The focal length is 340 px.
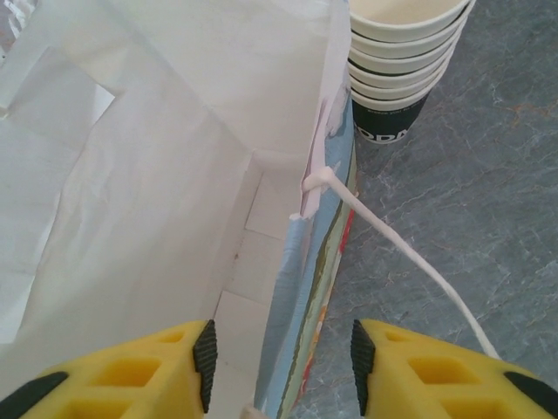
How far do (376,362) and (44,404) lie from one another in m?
0.060

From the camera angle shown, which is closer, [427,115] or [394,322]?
[394,322]

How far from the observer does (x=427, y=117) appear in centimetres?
36.3

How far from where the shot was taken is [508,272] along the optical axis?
1.021 feet

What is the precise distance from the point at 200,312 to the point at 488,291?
0.264 meters

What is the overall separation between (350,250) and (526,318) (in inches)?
6.49

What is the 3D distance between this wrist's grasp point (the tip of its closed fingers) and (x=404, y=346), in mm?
33

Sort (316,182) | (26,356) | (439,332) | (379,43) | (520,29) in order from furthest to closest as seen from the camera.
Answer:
(520,29) > (439,332) > (379,43) > (26,356) > (316,182)

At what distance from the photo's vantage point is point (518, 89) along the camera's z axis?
34.8cm

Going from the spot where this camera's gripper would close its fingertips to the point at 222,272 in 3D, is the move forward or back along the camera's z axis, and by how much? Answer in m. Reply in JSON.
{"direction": "forward", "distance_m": 0.242}

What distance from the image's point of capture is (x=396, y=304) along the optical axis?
0.327 metres

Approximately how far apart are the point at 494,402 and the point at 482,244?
308mm

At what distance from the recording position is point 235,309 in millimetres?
342

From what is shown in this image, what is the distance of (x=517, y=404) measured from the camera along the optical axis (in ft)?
0.179

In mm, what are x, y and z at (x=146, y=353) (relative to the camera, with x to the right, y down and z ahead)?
(-29, 31, 71)

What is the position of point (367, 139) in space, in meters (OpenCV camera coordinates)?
(0.091, -0.072, 0.364)

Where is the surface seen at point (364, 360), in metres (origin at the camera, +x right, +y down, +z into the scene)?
(0.019, 0.035, 0.077)

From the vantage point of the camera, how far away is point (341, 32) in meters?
0.129

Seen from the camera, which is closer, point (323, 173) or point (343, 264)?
point (323, 173)

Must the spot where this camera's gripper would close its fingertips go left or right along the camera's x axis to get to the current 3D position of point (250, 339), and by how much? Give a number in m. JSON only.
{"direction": "left", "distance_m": 0.031}

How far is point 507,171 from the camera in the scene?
33.2 centimetres

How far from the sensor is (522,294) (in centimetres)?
30.5

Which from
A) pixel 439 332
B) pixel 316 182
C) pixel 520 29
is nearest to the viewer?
pixel 316 182

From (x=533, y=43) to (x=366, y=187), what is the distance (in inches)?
9.11

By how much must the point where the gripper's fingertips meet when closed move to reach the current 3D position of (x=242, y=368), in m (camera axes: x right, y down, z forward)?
(-0.039, 0.120, 0.233)

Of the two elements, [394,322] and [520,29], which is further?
[520,29]

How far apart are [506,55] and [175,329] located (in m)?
0.428
